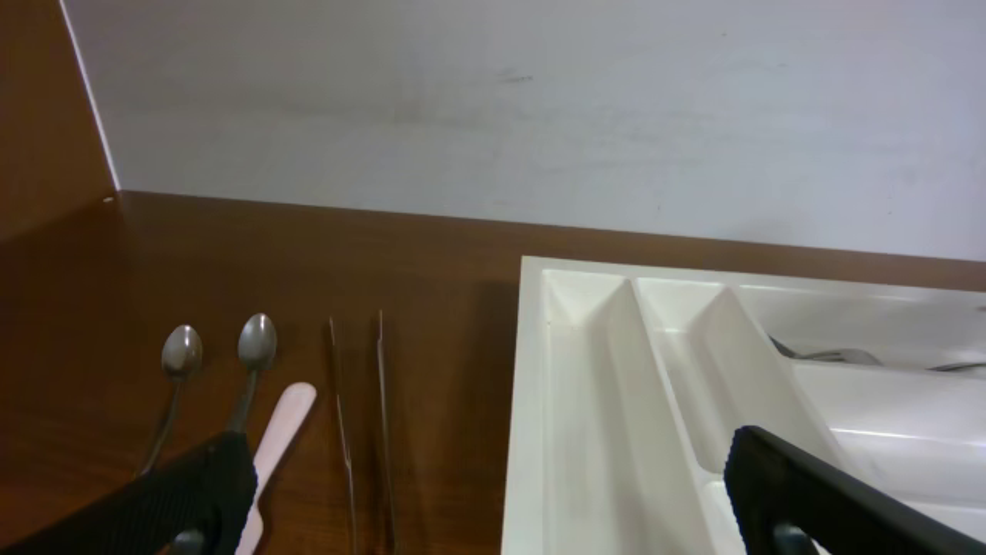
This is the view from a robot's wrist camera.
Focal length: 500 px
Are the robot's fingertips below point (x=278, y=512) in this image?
No.
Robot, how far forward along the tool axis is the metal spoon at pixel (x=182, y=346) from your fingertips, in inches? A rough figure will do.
Something like 9 inches.
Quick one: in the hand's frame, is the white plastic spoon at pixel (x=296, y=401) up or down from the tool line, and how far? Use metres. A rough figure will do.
Shift 0.15 metres down.
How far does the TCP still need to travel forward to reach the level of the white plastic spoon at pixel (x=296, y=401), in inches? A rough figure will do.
The white plastic spoon at pixel (x=296, y=401): 8 inches.
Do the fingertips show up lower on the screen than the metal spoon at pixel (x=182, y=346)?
Yes.
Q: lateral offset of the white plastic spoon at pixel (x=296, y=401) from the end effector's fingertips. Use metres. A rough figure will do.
0.13 metres to the left, approximately.
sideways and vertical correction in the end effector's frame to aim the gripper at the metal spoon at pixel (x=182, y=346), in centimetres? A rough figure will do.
Move the gripper 23 centimetres to the left and 13 centimetres down.
